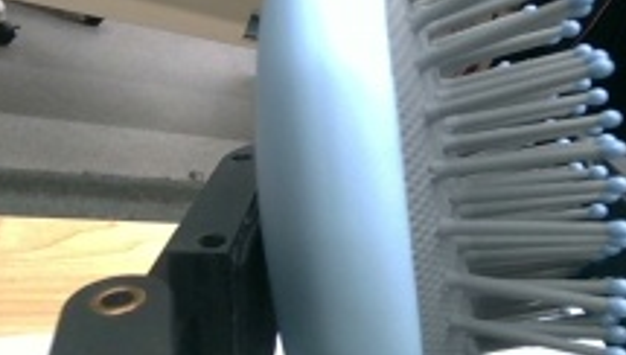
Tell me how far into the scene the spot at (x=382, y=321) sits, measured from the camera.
About 7.2 cm.
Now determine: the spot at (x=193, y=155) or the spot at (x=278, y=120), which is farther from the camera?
The spot at (x=193, y=155) is the more distant one.
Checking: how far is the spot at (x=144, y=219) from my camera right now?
The spot at (x=144, y=219) sits about 136.6 cm away.
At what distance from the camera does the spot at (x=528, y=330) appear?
About 8.1 cm.
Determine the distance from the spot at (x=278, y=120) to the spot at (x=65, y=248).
Close to 28.6 cm.
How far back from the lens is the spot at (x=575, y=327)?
Roughly 8.0 cm from the viewpoint.
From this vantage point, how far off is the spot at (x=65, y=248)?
About 33.0 cm.
